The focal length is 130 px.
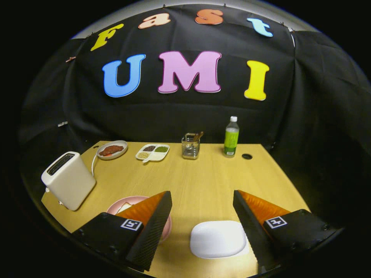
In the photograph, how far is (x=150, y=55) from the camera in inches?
22.20

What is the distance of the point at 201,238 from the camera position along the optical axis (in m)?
0.20

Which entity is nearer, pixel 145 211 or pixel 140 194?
pixel 145 211

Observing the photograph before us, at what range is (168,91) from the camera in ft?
2.17

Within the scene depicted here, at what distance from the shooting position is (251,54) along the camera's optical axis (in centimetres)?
50.2

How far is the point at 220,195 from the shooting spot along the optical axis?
34.6 centimetres

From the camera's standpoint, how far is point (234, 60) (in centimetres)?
54.2

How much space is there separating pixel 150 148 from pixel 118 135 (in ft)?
1.13

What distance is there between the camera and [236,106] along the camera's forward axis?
659 millimetres

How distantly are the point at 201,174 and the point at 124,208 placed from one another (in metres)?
0.31

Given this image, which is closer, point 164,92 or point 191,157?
point 191,157

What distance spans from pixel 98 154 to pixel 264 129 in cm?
105.4

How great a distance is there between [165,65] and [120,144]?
23.65 inches

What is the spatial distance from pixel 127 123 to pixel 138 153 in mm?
291

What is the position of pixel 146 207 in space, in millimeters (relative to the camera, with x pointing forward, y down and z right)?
(99, 73, -39)

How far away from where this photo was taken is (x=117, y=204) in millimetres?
294

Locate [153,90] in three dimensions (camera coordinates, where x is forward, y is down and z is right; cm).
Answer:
(66.3, -31.6, -19.0)

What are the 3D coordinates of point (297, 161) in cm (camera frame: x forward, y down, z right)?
(60.1, 16.9, 76.0)

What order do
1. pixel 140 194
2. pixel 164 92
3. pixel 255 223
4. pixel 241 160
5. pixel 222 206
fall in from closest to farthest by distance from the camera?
pixel 255 223 → pixel 222 206 → pixel 140 194 → pixel 241 160 → pixel 164 92

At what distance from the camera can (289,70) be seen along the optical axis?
1.634 feet

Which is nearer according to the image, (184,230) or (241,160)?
(184,230)

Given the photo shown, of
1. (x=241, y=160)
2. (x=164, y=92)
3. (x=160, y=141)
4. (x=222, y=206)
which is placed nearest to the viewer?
(x=222, y=206)

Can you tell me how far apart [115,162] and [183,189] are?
40.0 cm
